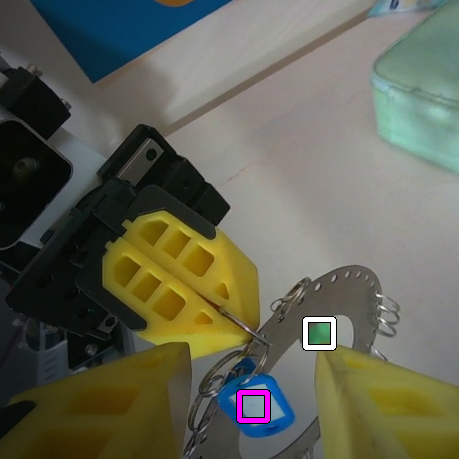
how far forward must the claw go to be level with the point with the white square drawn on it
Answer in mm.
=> 63 millimetres
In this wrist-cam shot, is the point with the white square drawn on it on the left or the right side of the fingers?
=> right
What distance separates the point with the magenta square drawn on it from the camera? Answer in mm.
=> 140 millimetres
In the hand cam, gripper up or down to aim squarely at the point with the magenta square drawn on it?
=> down
